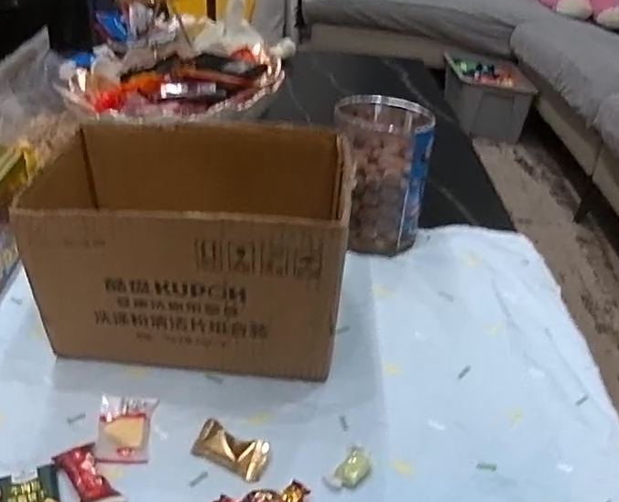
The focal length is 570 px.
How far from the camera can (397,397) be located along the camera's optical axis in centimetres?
43.4

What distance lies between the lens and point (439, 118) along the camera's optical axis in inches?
36.47

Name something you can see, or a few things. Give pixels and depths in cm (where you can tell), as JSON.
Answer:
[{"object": "light blue tablecloth", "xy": [493, 398], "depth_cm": 43.8}, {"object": "clear jar", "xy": [385, 174]}, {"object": "tiered snack stand", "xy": [175, 83], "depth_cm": 65.1}, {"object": "open cardboard box", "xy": [188, 265], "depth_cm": 37.5}]

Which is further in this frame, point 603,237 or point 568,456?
point 603,237

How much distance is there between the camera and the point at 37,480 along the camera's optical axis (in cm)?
33.9

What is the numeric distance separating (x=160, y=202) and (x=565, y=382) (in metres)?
0.401

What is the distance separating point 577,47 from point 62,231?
1.704 meters

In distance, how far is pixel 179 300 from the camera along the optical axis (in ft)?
1.297

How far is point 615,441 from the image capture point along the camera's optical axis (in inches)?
16.03

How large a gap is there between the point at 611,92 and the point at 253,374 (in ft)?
4.245

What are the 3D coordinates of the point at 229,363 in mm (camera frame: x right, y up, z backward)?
(-63, -88, -435)

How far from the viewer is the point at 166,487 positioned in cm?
35.6

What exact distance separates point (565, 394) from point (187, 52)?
673 mm

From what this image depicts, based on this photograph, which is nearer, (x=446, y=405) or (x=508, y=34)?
(x=446, y=405)

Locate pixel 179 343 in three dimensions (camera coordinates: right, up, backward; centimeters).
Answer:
(-10.0, -7.0, -42.3)

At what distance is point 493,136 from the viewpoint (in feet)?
6.057

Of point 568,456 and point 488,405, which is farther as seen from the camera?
point 488,405

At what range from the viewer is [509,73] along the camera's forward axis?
6.138 feet
